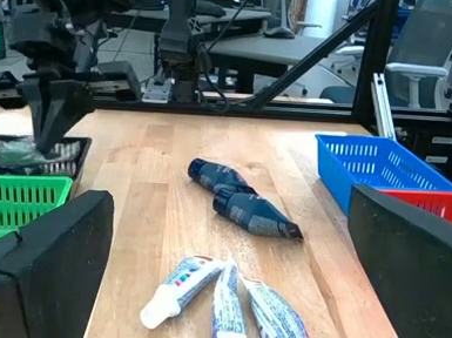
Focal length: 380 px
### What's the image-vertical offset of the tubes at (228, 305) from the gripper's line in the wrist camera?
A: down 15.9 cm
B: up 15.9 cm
A

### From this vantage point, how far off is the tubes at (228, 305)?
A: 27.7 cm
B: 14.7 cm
A

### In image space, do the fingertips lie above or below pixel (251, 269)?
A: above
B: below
A

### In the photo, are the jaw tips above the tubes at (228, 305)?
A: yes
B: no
A

